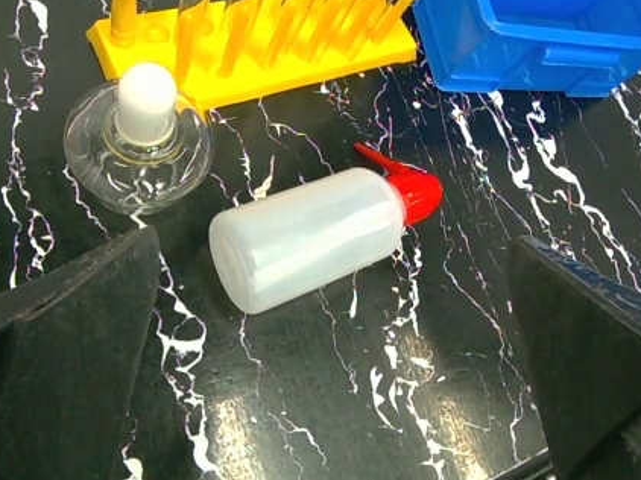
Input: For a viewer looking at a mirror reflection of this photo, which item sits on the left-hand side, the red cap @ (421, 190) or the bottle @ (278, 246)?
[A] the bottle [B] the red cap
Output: [B] the red cap
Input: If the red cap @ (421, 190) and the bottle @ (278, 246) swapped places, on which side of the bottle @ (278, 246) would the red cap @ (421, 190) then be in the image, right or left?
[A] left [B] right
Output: [A] left
